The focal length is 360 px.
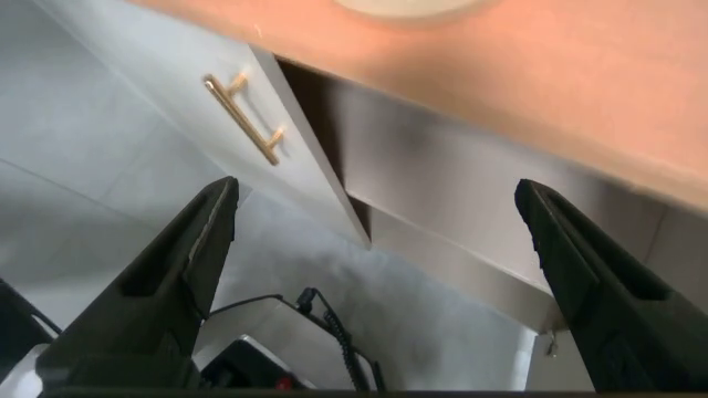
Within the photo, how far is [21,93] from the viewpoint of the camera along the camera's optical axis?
0.495 m

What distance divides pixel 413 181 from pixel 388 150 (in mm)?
66

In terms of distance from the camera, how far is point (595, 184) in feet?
1.665

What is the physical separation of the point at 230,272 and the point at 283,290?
0.174 metres

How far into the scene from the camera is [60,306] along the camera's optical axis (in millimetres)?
699

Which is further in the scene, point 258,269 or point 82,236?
point 258,269

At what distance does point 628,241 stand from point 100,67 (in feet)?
2.678

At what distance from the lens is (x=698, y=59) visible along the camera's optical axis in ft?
0.647

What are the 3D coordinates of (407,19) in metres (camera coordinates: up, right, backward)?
(0.121, 0.038, -0.241)

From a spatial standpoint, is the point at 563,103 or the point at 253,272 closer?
the point at 563,103

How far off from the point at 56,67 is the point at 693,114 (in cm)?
69.7

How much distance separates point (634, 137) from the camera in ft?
0.624

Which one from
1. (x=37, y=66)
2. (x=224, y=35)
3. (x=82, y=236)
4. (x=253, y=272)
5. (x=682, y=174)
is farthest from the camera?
(x=253, y=272)

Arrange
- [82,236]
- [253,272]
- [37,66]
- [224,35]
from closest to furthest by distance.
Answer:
[224,35] < [37,66] < [82,236] < [253,272]

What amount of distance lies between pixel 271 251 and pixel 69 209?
0.485 m

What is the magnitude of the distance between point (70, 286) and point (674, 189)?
89.8 centimetres

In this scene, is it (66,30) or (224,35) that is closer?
(224,35)

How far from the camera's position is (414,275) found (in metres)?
0.898

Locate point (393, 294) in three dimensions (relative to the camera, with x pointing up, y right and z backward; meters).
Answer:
(-0.236, 0.103, -0.892)

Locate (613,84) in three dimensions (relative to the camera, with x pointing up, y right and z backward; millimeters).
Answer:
(65, 147, -200)

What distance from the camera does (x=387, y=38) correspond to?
0.799ft

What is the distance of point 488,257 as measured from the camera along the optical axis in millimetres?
515

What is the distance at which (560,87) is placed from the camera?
20.6 cm
